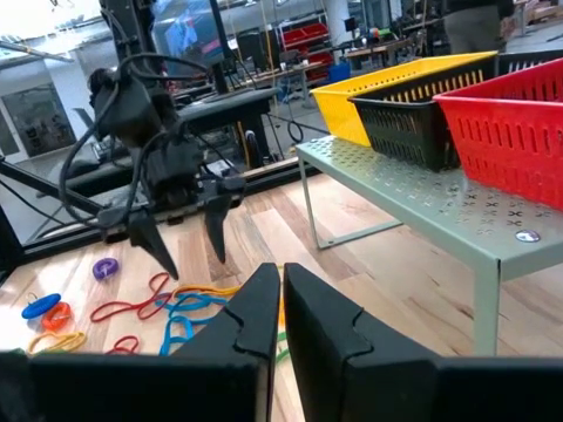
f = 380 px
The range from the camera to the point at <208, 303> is 0.437 metres.
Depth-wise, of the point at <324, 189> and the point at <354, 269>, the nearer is the point at <354, 269>.
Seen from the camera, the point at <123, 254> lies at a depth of 0.630 metres.
